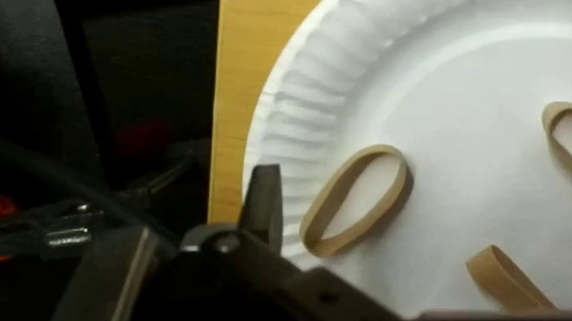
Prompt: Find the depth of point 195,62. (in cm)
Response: 103.8 cm

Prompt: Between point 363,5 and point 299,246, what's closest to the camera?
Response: Point 363,5

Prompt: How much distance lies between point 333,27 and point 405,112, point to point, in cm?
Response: 4.4 cm

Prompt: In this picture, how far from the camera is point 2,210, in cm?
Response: 26.4 cm

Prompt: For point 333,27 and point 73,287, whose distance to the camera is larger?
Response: Point 333,27

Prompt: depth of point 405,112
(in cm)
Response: 22.5 cm

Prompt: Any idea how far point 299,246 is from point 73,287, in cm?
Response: 15.2 cm

